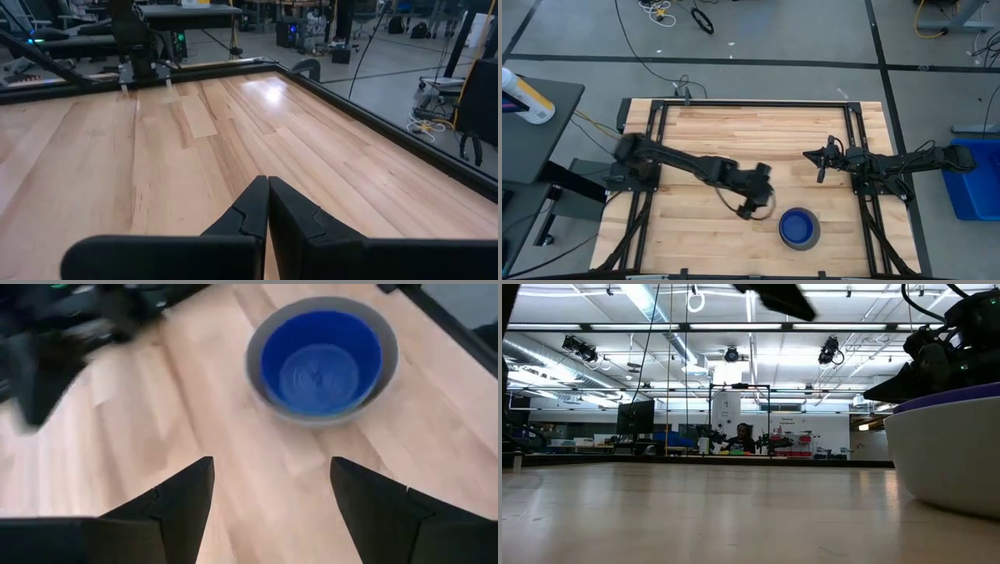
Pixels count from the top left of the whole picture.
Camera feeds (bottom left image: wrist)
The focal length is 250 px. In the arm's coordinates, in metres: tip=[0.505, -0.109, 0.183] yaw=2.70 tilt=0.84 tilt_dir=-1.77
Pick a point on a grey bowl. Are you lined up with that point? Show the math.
Grey bowl: pixel (253, 358)
Going straight down, the gripper lands at: (307, 516)
Offset right in the image ≈ -0.037 m
Offset up in the image ≈ 0.161 m
Image right, in the arm's axes = (cos(yaw), sin(yaw)) = (cos(2.70), sin(2.70)) = (-0.904, 0.427)
Image up, in the arm's axes = (-sin(yaw), cos(yaw)) = (-0.427, -0.904)
Move = offset right * image right + offset up * image up = -0.037 * (-0.904, 0.427) + 0.161 * (-0.427, -0.904) = (-0.035, -0.161) m
New position = tip + move = (0.505, -0.109) + (-0.035, -0.161) = (0.470, -0.270) m
Distance to move = sqrt((-0.035)^2 + (-0.161)^2) = 0.165 m
Lined up (within 0.02 m)? 0.165 >= 0.02, so no
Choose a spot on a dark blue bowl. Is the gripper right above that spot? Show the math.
Dark blue bowl: pixel (320, 358)
Going straight down, the gripper lands at: (307, 516)
Offset right in the image ≈ 0.036 m
Offset up in the image ≈ 0.170 m
Image right, in the arm's axes = (cos(yaw), sin(yaw)) = (cos(2.70), sin(2.70)) = (-0.904, 0.427)
Image up, in the arm's axes = (-sin(yaw), cos(yaw)) = (-0.427, -0.904)
Move = offset right * image right + offset up * image up = 0.036 * (-0.904, 0.427) + 0.170 * (-0.427, -0.904) = (-0.105, -0.138) m
New position = tip + move = (0.505, -0.109) + (-0.105, -0.138) = (0.400, -0.247) m
Distance to move = sqrt((-0.105)^2 + (-0.138)^2) = 0.173 m
Lined up (within 0.02 m)? 0.173 >= 0.02, so no
